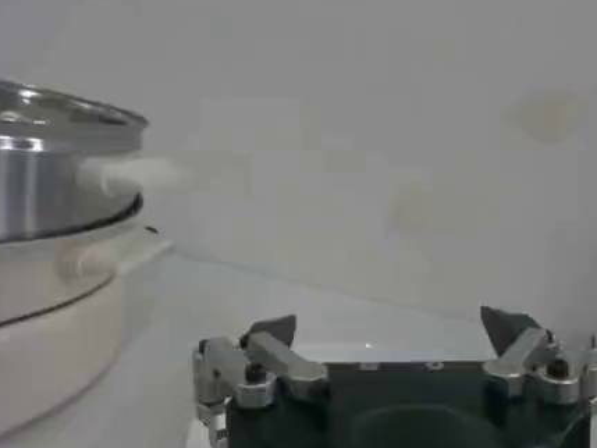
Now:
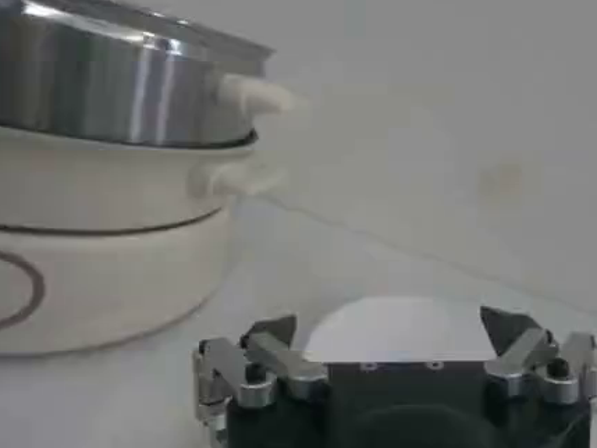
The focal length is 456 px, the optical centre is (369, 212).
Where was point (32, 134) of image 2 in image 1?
out of view
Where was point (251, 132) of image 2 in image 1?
[135, 201]
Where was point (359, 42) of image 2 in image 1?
[263, 96]
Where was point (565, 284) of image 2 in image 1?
[482, 307]
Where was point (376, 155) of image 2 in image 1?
[290, 201]
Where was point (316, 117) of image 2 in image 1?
[228, 170]
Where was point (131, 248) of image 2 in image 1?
[7, 338]
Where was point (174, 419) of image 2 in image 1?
out of view
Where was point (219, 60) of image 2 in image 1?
[85, 147]
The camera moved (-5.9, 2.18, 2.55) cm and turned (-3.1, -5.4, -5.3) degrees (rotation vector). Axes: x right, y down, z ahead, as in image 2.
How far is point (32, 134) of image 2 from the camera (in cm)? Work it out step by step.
Match in image 1: out of view, so can't triangulate
Depth ≈ 22.5 cm
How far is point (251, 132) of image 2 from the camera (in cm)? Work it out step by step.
Match in image 1: (135, 201)
Lens distortion: small
Corrected for the turn = (135, 201) rotated by (3.1, 5.4, 5.3) degrees = (189, 158)
Disparity in x = 189 − 251 = -62 px
Pixels from centre = 189 − 369 = -180 px
Depth = (focal length × move right − pixels from centre × move ahead) / disparity = (456 × (-5.9) − (-180) × 2.55) / (-62) = (-2690.4 − (-459)) / (-62) = -2231.4 / (-62) = 36.0 cm
